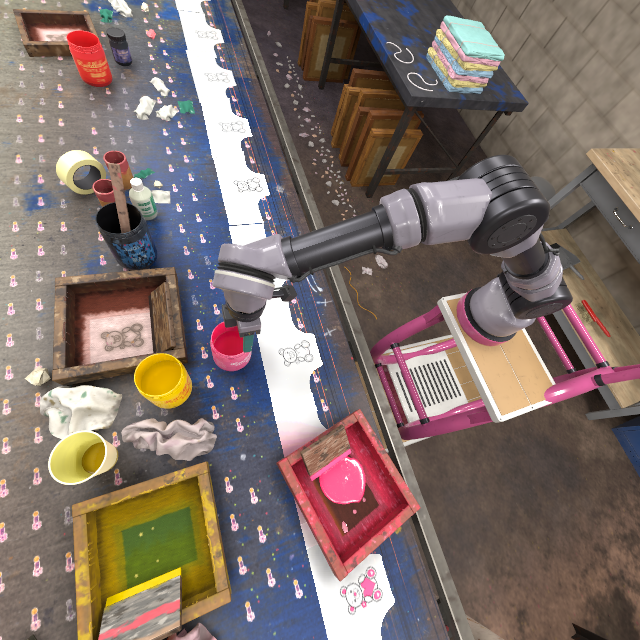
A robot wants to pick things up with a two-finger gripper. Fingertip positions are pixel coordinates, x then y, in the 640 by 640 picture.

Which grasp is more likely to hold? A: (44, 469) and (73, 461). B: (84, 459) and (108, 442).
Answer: A

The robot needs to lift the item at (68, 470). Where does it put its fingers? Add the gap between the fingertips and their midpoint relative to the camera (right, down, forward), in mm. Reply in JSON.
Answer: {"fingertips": [[97, 431], [100, 472]], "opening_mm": 89, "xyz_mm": [-492, 293, 703]}

